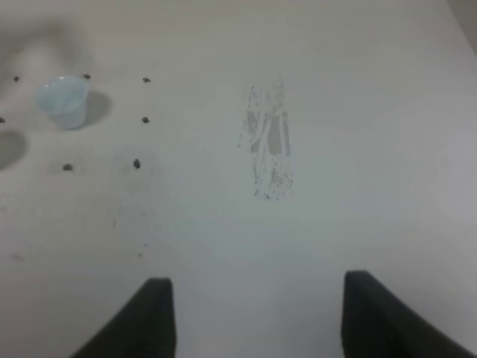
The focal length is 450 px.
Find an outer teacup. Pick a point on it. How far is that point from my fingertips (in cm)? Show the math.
Where the fingertips would meet: at (254, 297), depth ~ 12.0 cm
Outer teacup: at (65, 101), depth ~ 50.0 cm
Ahead = object depth - fingertip depth = 50.0 - 12.0 = 38.0 cm
Right of the fingertips ~ -19.4 cm
Down from the fingertips ~ -12.0 cm
Total distance = sqrt(ahead**2 + right**2 + down**2) = sqrt(38.0**2 + (-19.4)**2 + (-12.0)**2) = 44.3 cm
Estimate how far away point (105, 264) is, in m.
0.400
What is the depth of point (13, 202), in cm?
44.4
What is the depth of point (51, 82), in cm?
49.2
